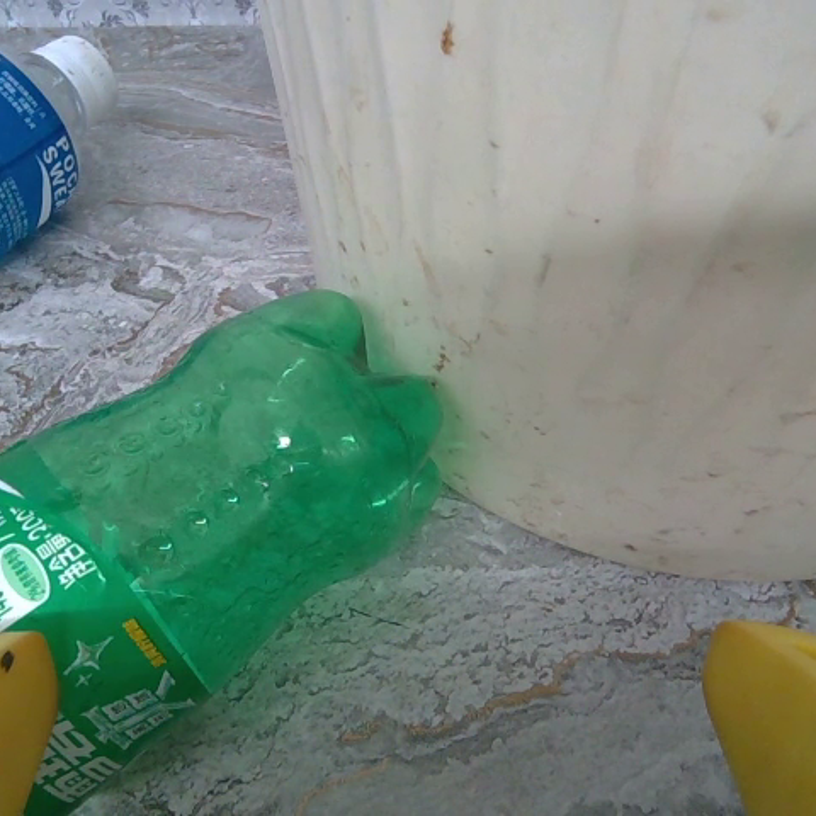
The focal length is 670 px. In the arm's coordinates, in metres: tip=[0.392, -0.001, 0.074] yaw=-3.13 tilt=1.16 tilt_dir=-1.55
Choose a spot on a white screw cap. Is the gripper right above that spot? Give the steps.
White screw cap: pixel (73, 55)
Where the gripper would land: (386, 761)
Error right in the picture: about -0.109 m
Error up in the picture: about 0.225 m
Picture right, in the arm's axes = (cos(yaw), sin(yaw)) = (cos(-3.13), sin(-3.13)) = (-1.000, -0.012)
Picture up, in the arm's axes = (-sin(yaw), cos(yaw)) = (0.012, -1.000)
Move = error right * picture right + error up * picture up = -0.109 * (-1.000, -0.012) + 0.225 * (0.012, -1.000) = (0.112, -0.224) m
Target = tip + move = (0.392, -0.001) + (0.112, -0.224) = (0.504, -0.225) m
Distance to move = sqrt(0.112^2 + (-0.224)^2) = 0.250 m
Lined up (within 0.02 m)? 0.250 >= 0.02, so no
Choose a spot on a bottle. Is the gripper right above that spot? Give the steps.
Bottle: pixel (153, 534)
Where the gripper would land: (386, 761)
Error right in the picture: about -0.037 m
Error up in the picture: about 0.022 m
Picture right, in the arm's axes = (cos(yaw), sin(yaw)) = (cos(-3.13), sin(-3.13)) = (-1.000, -0.012)
Picture up, in the arm's axes = (-sin(yaw), cos(yaw)) = (0.012, -1.000)
Move = error right * picture right + error up * picture up = -0.037 * (-1.000, -0.012) + 0.022 * (0.012, -1.000) = (0.037, -0.022) m
Target = tip + move = (0.392, -0.001) + (0.037, -0.022) = (0.429, -0.023) m
Distance to move = sqrt(0.037^2 + (-0.022)^2) = 0.043 m
Lined up (within 0.02 m)? 0.043 >= 0.02, so no
